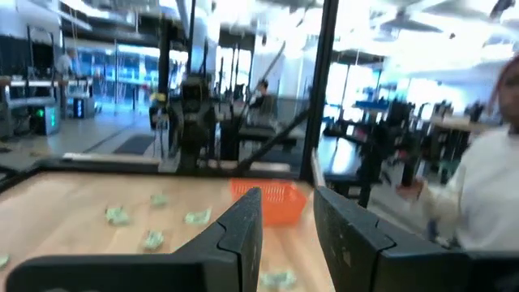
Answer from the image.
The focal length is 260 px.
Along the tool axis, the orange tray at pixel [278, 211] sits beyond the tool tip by 14.2 in.
